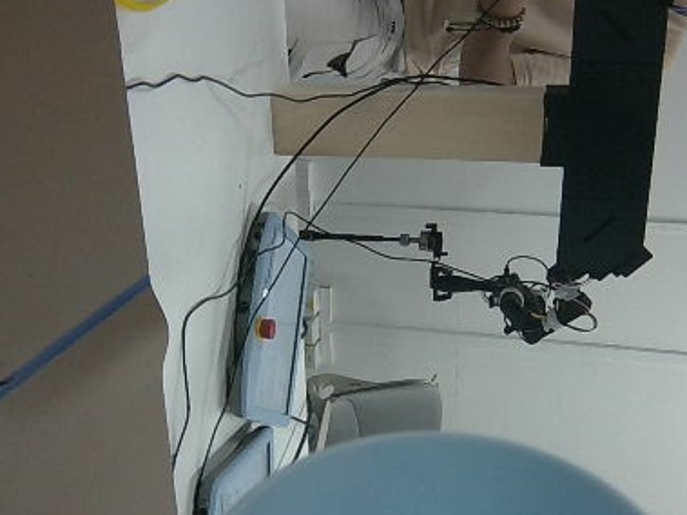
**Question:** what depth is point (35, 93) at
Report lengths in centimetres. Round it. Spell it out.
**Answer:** Fifty-four centimetres

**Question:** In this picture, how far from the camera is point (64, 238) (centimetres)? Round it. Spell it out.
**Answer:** Fifty-eight centimetres

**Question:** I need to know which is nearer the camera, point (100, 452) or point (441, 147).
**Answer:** Point (100, 452)

